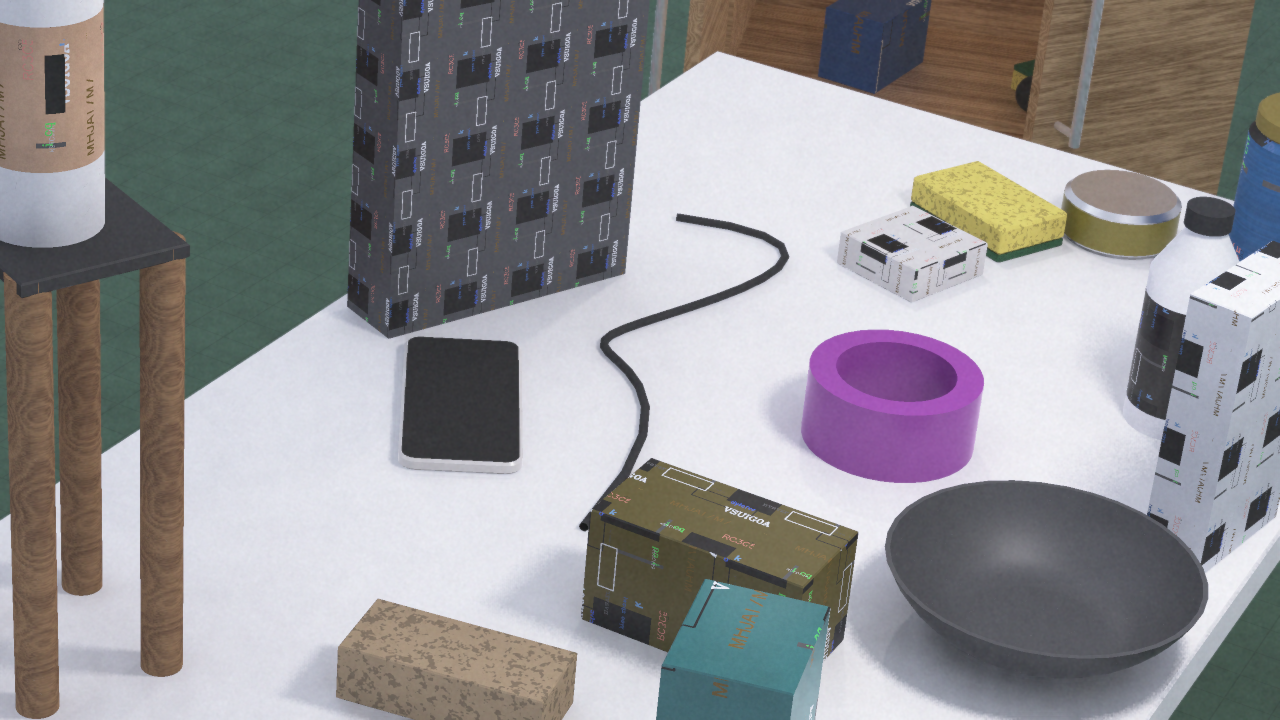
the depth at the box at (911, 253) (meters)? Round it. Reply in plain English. From the viewpoint of this photo, the box at (911, 253) is 2.0 m away.
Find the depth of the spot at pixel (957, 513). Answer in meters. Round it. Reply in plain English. Along the camera's viewing axis, the spot at pixel (957, 513) is 1.7 m out.
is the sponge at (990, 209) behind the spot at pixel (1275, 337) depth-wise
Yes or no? Yes.
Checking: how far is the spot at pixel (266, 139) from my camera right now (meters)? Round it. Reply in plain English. From the viewpoint of this photo, the spot at pixel (266, 139) is 4.3 m away.
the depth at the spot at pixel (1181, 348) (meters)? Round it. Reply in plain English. The estimated depth of the spot at pixel (1181, 348) from the camera is 1.6 m.
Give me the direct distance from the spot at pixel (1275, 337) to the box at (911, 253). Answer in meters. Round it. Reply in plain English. The actual distance between the spot at pixel (1275, 337) and the box at (911, 253) is close to 0.4 m.
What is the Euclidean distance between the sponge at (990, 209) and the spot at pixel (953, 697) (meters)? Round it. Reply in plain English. The straight-line distance between the sponge at (990, 209) and the spot at pixel (953, 697) is 0.6 m.
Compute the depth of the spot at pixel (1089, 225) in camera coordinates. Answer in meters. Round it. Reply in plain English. The distance from the camera to the spot at pixel (1089, 225) is 2.1 m.
